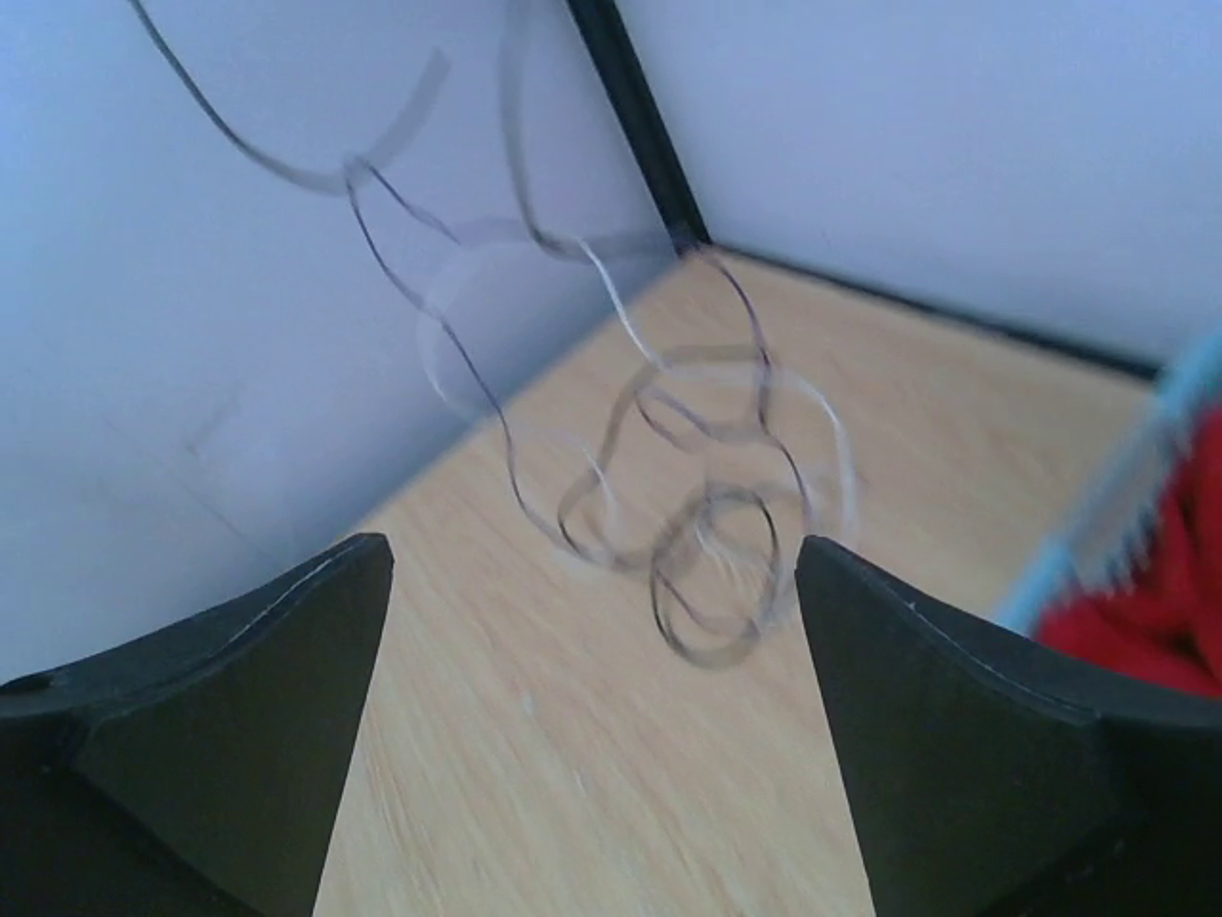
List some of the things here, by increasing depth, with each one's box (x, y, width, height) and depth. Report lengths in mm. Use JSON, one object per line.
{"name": "red cloth", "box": [1035, 409, 187, 288], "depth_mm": 306}
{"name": "light blue plastic bin", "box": [993, 331, 229, 305], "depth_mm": 319}
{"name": "gray cable", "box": [128, 0, 683, 667], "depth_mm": 502}

